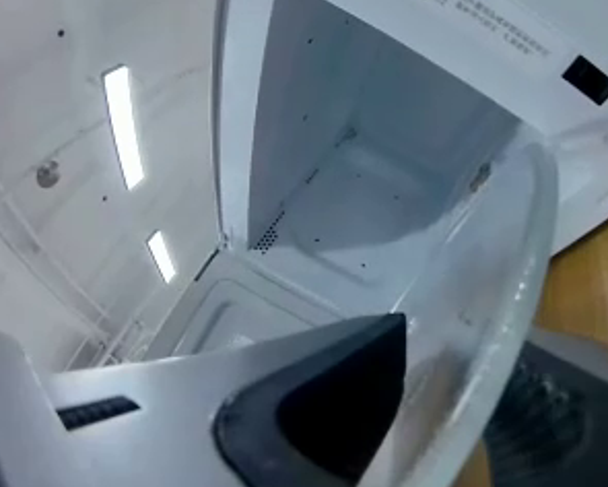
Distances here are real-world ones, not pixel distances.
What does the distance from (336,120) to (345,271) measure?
20.1 cm

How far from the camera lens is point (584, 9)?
5.2 cm

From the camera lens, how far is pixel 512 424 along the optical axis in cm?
8.3

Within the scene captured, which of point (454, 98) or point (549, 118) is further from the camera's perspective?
point (454, 98)

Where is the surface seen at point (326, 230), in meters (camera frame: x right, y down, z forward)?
(0.027, -0.016, 0.391)

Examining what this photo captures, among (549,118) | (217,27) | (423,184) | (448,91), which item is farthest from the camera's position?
(423,184)

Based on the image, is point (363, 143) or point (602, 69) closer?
point (602, 69)

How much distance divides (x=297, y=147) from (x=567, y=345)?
1.086 ft

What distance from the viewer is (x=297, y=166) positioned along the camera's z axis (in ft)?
1.229

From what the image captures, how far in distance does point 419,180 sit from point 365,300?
211 mm

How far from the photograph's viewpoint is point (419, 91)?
35.0 centimetres

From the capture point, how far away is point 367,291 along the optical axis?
358mm

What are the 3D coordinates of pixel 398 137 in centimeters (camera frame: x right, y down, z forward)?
(13.2, -15.4, 42.4)

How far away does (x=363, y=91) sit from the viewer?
15.44 inches

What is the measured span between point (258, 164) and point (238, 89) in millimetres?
67

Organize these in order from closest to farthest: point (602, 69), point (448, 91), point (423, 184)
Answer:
point (602, 69), point (448, 91), point (423, 184)

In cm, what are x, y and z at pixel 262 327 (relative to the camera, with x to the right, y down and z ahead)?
(-4.3, 8.4, 33.8)

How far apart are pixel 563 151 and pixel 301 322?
0.955ft

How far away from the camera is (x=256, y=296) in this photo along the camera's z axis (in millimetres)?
344

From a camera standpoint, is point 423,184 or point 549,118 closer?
point 549,118

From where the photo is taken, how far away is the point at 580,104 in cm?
7.9

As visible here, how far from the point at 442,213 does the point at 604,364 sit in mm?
346

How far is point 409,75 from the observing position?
33.9cm
